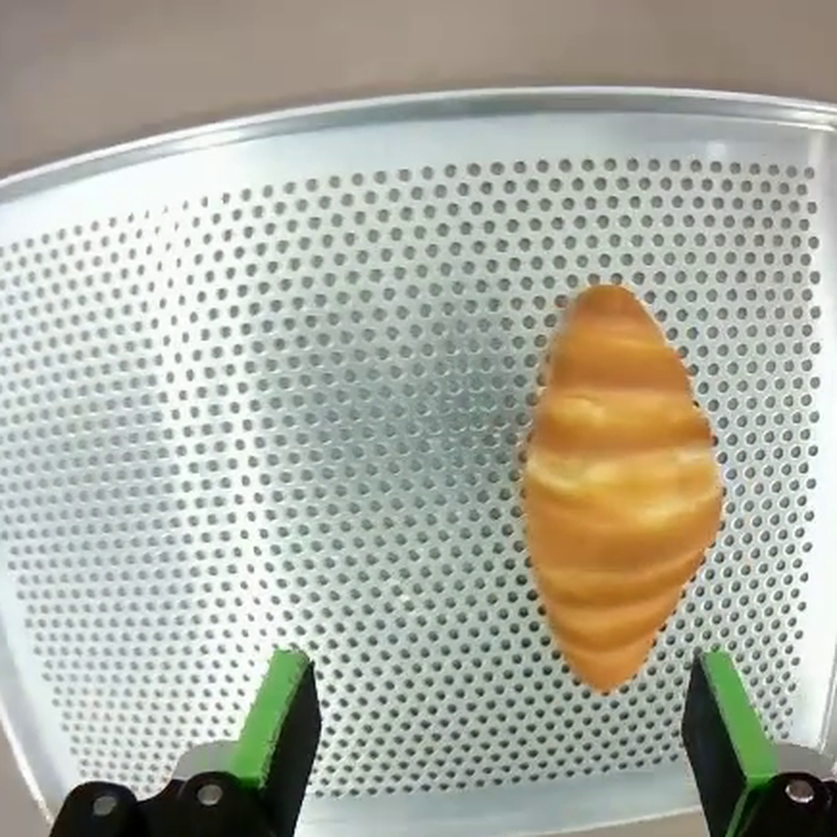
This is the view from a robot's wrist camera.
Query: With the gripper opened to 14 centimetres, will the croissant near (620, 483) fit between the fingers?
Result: yes
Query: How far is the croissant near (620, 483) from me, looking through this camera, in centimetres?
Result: Looks like 21.4 centimetres.
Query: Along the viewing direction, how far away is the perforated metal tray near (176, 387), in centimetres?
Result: Close to 24.0 centimetres.
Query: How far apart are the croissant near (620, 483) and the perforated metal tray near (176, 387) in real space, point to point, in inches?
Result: About 6.5 inches apart.
